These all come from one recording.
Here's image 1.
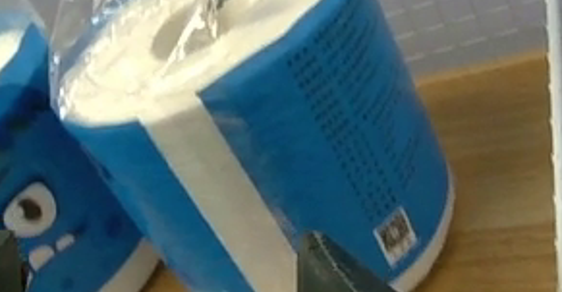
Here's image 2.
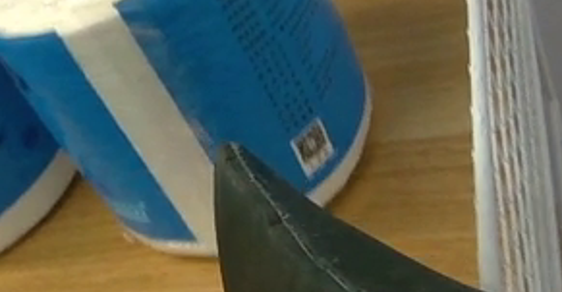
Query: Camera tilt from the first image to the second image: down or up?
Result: Down.
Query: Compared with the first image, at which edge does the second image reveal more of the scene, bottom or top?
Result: Bottom.
